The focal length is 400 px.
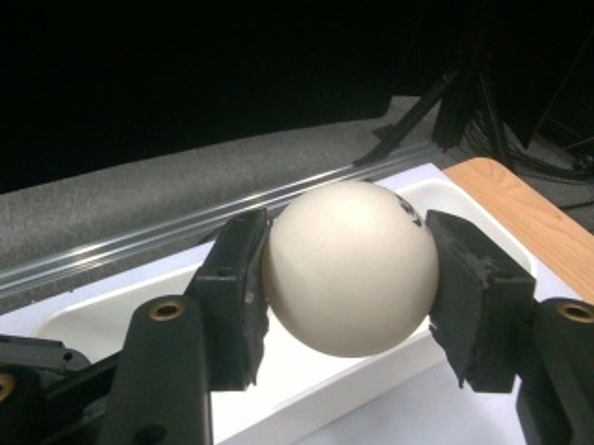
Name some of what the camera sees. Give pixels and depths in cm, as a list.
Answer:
- cream-white ball [346,269]: 8.2 cm

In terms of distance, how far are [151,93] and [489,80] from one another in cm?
102.5

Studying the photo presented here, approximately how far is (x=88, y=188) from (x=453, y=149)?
130.1 centimetres

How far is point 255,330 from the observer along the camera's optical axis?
0.271 feet

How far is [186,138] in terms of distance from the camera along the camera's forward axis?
121.3cm

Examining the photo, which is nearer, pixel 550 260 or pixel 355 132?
pixel 550 260

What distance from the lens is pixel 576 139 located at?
50.25 inches

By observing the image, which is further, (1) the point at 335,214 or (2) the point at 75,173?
(2) the point at 75,173

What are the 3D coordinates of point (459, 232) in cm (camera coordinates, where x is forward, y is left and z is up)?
(8.9, -3.6, -0.2)

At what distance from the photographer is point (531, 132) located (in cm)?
136.8

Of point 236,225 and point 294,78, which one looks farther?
point 294,78

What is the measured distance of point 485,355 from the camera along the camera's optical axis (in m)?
0.074

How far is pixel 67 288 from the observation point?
1.104 meters

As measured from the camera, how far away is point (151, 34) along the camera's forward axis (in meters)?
0.969

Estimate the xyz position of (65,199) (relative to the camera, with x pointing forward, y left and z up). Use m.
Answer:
(1.318, 0.748, 0.075)

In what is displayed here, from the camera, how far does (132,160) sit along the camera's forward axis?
1.207 m

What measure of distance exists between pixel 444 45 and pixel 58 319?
4.806ft

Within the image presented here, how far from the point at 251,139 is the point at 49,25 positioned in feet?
2.479
